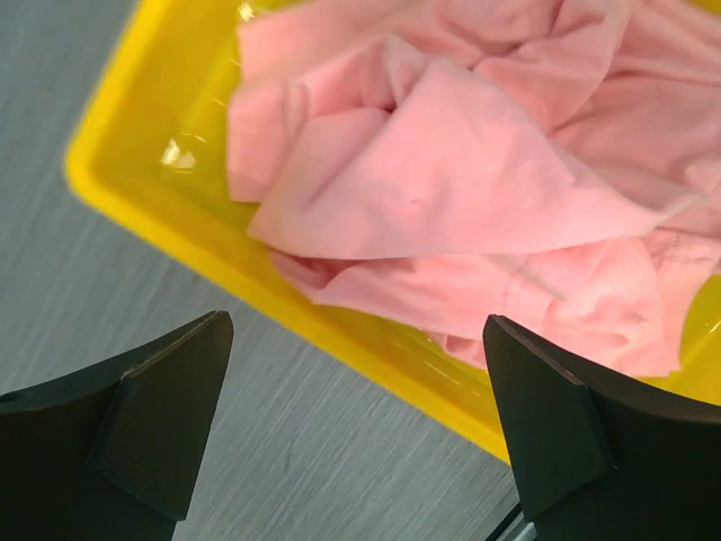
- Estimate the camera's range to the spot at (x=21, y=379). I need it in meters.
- 0.302 m
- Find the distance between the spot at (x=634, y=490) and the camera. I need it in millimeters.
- 67 mm
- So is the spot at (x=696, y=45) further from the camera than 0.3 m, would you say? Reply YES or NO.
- NO
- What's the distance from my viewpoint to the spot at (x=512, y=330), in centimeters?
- 12.5 cm
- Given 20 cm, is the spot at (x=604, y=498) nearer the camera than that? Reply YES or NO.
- YES
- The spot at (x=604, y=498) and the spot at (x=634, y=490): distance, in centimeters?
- 1.0 cm
